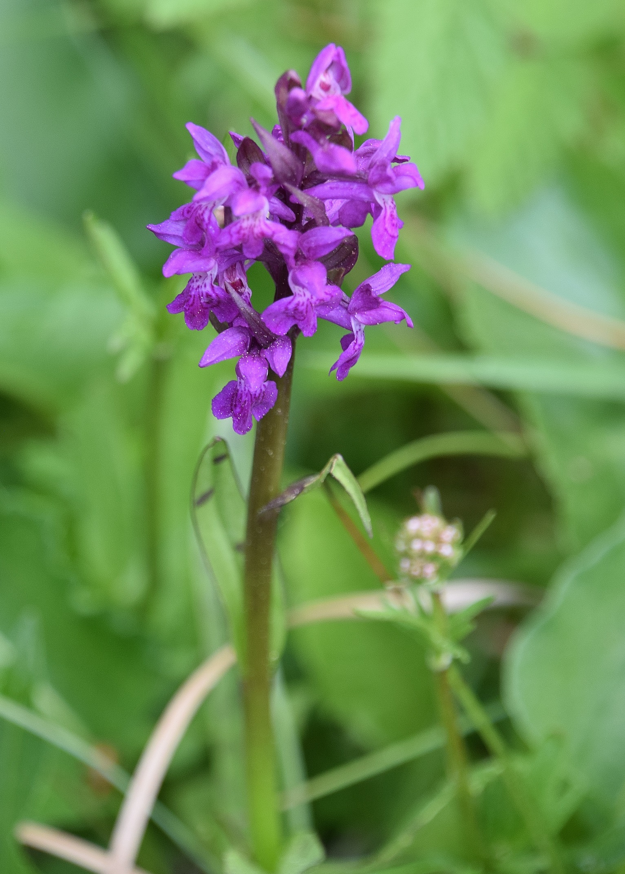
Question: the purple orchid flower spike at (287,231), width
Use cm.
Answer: 3.6 centimetres

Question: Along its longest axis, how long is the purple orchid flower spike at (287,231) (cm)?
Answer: 5.5 centimetres

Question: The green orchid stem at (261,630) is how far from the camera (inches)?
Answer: 8.3 inches

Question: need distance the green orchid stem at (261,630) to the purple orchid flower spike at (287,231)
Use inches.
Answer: 2.9 inches

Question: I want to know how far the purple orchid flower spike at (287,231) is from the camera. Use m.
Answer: 0.173 metres

